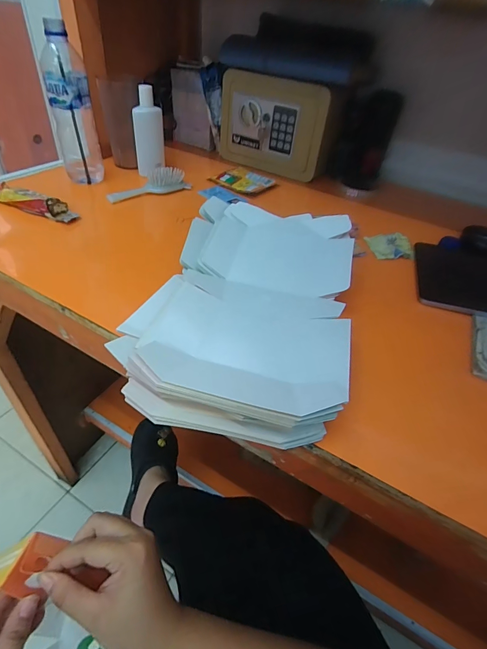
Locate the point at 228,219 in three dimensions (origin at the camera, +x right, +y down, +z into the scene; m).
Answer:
(-0.021, -0.144, 0.475)

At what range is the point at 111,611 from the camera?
25.4 cm

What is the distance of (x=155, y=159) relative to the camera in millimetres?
666

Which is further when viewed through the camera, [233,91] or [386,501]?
[233,91]

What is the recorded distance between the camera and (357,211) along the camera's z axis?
67.3cm

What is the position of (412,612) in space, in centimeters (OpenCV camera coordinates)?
(36.9, 62.8, 76.0)

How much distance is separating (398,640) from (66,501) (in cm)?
94.7

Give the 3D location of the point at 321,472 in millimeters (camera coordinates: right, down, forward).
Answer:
(70, 132, 309)

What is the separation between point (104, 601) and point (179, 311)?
0.785ft

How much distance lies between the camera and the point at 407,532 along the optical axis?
294 millimetres

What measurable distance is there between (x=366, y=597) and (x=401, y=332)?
2.247ft

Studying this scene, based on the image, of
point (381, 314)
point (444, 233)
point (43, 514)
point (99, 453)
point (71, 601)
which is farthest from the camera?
point (99, 453)

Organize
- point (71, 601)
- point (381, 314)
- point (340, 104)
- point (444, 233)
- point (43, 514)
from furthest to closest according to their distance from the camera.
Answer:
1. point (43, 514)
2. point (340, 104)
3. point (444, 233)
4. point (381, 314)
5. point (71, 601)

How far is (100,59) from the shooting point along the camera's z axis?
0.62 metres

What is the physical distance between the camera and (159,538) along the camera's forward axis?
60.6cm

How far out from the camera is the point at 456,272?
25.91 inches

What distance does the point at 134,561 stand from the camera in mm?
268

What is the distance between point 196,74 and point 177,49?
11.8 centimetres

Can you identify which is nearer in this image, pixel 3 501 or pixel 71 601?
pixel 71 601

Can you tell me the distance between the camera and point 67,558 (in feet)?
0.88

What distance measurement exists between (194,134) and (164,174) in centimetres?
24.7

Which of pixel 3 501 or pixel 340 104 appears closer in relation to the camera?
pixel 340 104

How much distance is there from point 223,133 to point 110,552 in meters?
0.76
